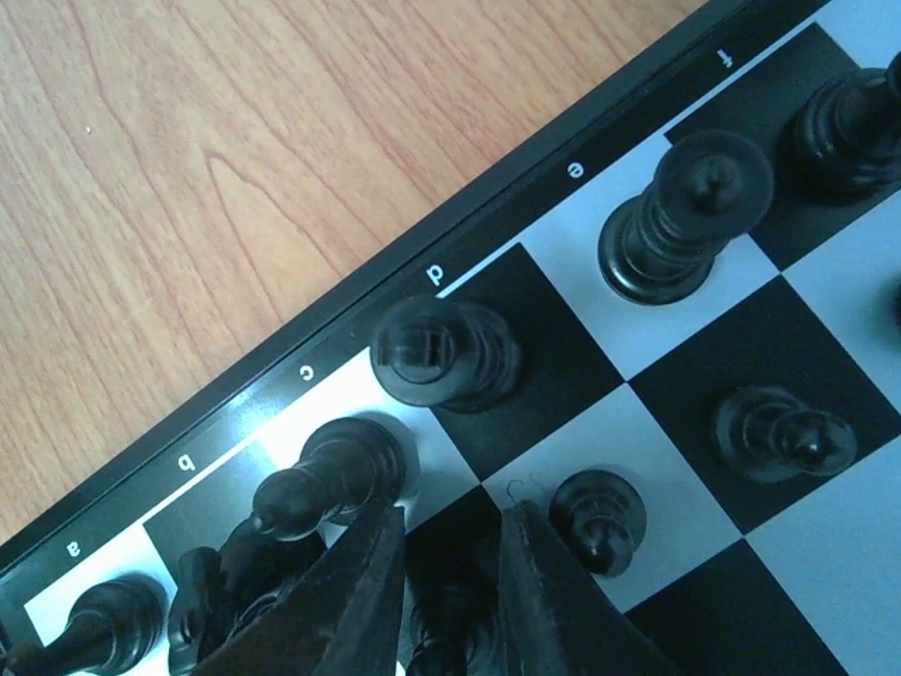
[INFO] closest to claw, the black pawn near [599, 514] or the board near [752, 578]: The black pawn.
